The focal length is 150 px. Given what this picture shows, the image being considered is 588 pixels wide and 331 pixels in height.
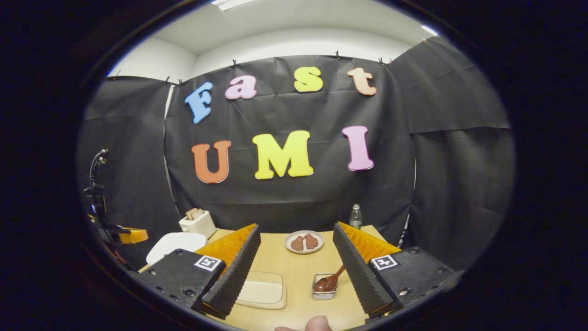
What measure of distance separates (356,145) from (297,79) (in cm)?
66.0

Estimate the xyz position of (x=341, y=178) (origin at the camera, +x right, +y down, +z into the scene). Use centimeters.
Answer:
(28.2, 6.5, 85.7)

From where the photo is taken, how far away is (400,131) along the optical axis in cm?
81.9

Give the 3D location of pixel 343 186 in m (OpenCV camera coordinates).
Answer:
(0.301, 0.122, 0.856)

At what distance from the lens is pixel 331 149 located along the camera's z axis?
86.7cm

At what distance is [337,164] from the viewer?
861mm

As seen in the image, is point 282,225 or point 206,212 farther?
point 282,225

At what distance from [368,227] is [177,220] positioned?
4.016 feet

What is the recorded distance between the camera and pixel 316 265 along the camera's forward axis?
48.4 centimetres

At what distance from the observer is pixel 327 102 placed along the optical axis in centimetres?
87.1

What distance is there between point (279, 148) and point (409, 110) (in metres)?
1.02

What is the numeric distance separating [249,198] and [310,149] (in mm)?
509

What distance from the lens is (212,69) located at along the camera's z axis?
2.734 ft

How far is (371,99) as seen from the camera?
0.85m

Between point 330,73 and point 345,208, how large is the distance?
1088 millimetres

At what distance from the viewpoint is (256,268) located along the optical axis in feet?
1.57

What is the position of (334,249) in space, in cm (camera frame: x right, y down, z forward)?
(19.1, 43.1, 58.3)

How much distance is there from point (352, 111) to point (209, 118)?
0.98 m

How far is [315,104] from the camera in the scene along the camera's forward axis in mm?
873

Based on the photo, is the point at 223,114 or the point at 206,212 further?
the point at 223,114
